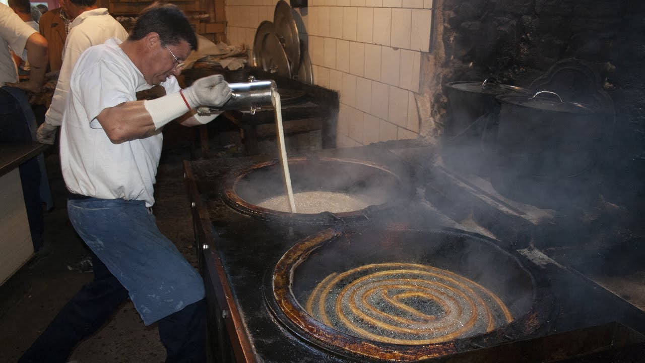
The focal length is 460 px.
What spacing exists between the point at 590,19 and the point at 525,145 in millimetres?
720

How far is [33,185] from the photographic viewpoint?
400 cm

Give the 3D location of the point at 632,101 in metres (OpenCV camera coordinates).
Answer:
(1.32, -0.34, 1.97)

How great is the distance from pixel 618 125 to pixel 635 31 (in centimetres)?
39

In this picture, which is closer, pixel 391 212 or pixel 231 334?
pixel 231 334

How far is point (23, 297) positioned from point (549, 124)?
367 cm

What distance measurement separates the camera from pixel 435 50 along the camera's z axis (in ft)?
10.0

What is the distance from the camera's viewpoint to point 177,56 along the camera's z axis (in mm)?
2230

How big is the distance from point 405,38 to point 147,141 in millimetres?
1988

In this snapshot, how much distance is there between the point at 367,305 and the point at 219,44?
22.0ft

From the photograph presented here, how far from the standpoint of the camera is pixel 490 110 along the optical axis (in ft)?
7.80

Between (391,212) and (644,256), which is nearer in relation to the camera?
(644,256)

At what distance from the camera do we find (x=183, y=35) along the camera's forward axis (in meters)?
2.20

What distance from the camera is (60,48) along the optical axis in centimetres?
465

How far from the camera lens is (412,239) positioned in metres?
2.05

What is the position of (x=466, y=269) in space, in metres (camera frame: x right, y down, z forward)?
(0.63, 0.38, 2.01)

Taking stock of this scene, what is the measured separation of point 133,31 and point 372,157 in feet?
5.03

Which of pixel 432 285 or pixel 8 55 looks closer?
pixel 432 285

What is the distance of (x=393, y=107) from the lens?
362 centimetres

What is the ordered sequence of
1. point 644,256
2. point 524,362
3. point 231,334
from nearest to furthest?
point 524,362 → point 231,334 → point 644,256

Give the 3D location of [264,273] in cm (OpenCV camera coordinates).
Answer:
(-21, 34, 172)

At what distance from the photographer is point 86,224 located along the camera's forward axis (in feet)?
7.19

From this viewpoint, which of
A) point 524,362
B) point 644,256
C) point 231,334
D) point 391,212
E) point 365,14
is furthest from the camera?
point 365,14
